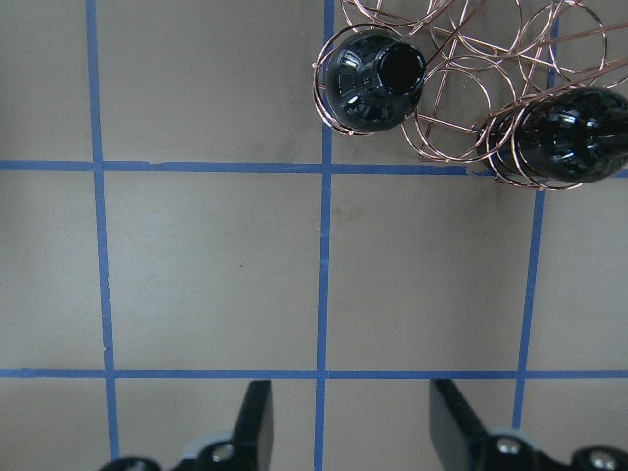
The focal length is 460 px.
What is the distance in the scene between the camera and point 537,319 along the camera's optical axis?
1.735 ft

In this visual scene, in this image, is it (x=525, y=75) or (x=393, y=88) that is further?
(x=525, y=75)

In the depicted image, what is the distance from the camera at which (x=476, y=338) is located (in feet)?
1.74

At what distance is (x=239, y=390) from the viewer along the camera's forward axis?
53.5cm

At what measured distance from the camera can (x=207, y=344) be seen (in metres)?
0.53

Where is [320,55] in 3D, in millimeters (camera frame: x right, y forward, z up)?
(4, 461, 182)

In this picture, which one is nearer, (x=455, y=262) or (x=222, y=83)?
(x=222, y=83)

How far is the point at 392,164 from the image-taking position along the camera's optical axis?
0.50 metres

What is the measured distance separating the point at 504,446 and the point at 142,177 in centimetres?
46.3

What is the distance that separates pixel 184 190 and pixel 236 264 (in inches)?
3.87

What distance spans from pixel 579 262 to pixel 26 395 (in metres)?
0.66

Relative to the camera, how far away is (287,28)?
470 millimetres

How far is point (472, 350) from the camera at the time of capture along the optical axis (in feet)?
1.75

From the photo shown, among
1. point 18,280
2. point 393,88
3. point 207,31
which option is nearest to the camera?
point 393,88

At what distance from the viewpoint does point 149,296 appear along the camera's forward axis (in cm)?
51.5

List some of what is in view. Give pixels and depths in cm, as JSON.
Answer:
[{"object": "basket", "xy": [461, 88], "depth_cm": 48.5}]

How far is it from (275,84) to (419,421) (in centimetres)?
42.1

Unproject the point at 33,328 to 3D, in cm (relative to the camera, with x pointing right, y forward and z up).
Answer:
(-32.1, 51.8, -10.5)
